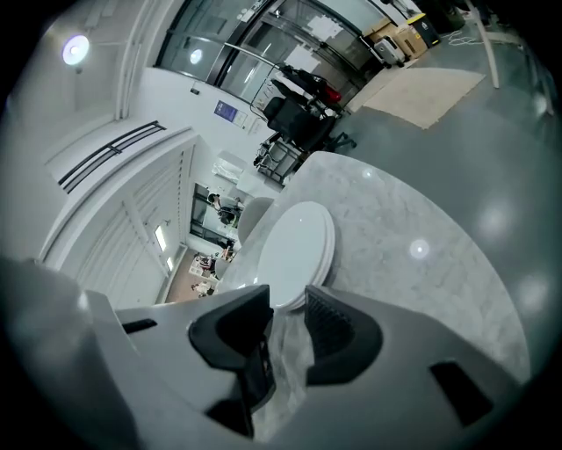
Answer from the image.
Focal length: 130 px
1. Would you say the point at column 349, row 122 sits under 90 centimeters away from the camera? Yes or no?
no
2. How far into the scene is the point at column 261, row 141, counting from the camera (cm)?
246.5
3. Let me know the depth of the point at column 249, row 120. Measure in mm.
2166
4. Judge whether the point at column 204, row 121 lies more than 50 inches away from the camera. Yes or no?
yes
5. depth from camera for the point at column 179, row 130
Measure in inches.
75.7
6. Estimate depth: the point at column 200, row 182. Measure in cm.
321.2
